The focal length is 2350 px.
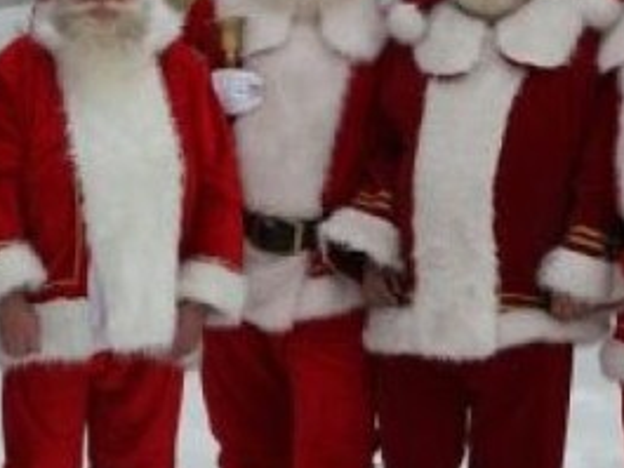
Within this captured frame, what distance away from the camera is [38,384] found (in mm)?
4852

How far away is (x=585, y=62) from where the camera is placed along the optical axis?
4.79 meters

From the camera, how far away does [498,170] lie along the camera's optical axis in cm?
479

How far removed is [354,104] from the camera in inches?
197

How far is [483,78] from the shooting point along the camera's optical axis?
4797 millimetres

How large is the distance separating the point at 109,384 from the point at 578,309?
3.24 feet

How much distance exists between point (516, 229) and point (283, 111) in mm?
574

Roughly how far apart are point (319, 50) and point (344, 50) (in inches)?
2.3

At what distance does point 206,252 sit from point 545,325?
0.72m

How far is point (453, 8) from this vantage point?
4.88 m

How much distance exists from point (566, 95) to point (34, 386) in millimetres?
1245

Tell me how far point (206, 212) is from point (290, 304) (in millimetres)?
274

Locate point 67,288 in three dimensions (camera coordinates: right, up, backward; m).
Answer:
(-0.50, -0.11, -4.83)

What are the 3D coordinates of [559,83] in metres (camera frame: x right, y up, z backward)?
(0.50, 0.31, -4.78)

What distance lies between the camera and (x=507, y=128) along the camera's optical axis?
4.78 meters

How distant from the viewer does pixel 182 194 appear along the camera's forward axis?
4896 millimetres

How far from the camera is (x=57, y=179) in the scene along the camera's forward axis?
4.82m

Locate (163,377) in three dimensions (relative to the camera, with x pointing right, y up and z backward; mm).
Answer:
(-312, -302, -4945)
